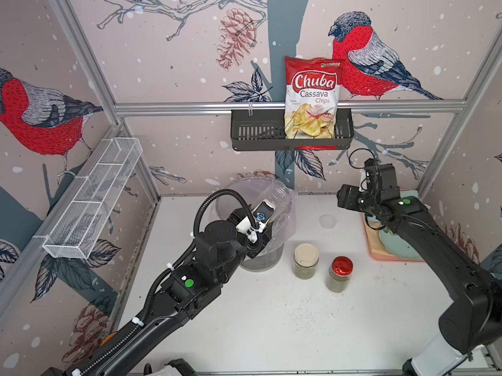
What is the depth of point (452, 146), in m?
1.06
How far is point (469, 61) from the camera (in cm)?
86.7
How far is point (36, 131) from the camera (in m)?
0.68
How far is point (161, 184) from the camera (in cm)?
124.2
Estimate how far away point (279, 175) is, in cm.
121.5
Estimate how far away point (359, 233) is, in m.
1.11
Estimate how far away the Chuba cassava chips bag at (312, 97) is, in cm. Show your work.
Actual span ≈ 16.9 cm
Edges: (286, 97), (339, 97)
Span in the image = 339 - 286 = 53 px
Focal length ≈ 280 px
Depth = focal length * actual span / span in the image = 280 * 16.9 / 53 = 89.3 cm
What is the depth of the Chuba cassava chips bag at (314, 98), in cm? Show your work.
Actual span ≈ 24.8 cm
Edges: (314, 57), (314, 139)
Span in the image = 139 - 57 = 82 px
Depth = focal length * actual span / span in the image = 280 * 24.8 / 82 = 84.7 cm
